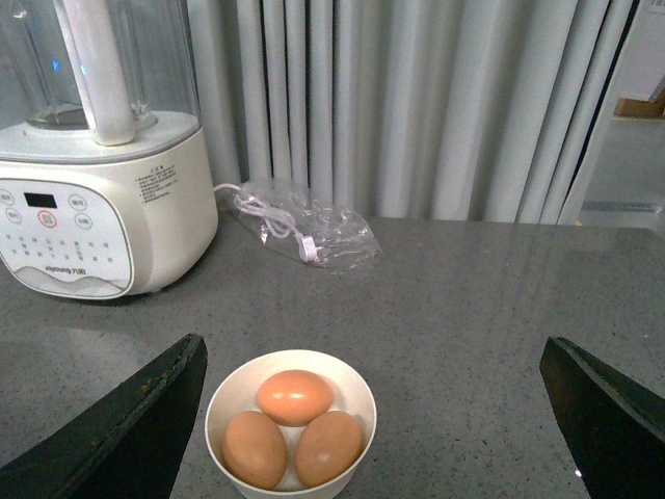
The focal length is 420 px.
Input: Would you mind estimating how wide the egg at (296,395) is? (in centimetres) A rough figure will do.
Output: 4cm
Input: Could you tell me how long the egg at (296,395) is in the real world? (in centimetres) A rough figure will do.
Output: 6cm
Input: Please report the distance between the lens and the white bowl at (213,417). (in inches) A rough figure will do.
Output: 11in
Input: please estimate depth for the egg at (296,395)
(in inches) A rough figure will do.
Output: 12in
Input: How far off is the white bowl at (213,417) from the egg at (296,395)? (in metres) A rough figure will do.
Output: 0.06m
